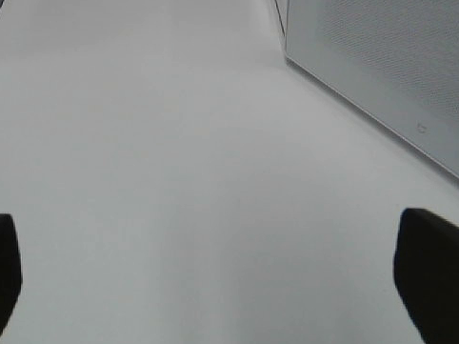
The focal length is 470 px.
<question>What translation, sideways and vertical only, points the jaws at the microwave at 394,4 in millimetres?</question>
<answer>Centering the claw on the microwave at 394,4 means moving it 147 millimeters right and 28 millimeters up.</answer>
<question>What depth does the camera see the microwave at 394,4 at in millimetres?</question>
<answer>From the viewpoint of this photo, the microwave at 394,4 is 363 millimeters away.</answer>
